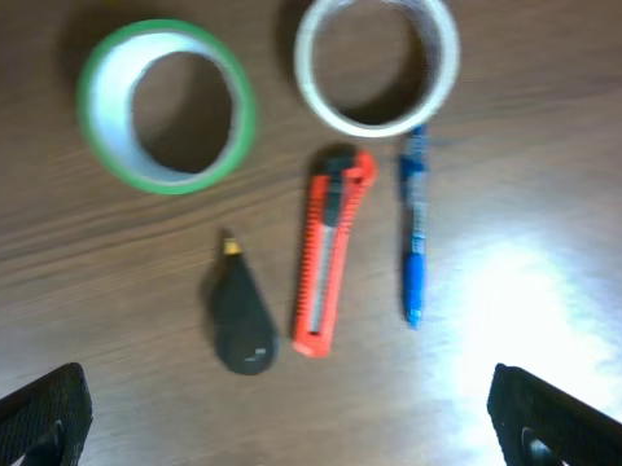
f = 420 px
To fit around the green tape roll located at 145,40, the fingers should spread nine centimetres.
